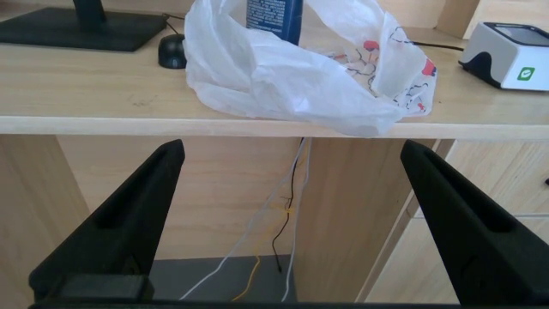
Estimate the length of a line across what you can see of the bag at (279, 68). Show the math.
Real span ≈ 30.6 cm
Edges: (186, 68), (436, 68)
Span in pixels = 436 - 186 = 250 px
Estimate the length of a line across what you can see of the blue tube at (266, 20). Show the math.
Real span ≈ 5.8 cm
Edges: (247, 20), (301, 22)
Span in pixels = √((301 - 247)² + (22 - 20)²) = 54 px
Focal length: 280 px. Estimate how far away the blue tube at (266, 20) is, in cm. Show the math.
Distance = focal length · real span / span in pixels = 280 · 5.8 / 54 = 30.1 cm
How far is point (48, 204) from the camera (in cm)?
77.7
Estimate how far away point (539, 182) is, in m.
0.373
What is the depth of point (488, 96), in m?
0.367
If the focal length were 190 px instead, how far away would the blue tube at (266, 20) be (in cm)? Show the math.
Distance = focal length · real span / span in pixels = 190 · 5.8 / 54 = 20.4 cm
